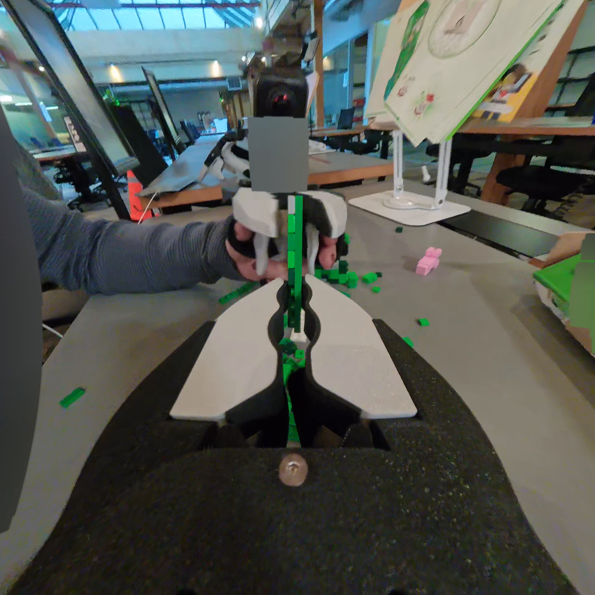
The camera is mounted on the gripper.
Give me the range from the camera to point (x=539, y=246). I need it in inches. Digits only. 14.4
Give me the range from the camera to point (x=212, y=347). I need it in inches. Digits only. 3.3
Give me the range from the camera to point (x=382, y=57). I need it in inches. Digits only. 21.3
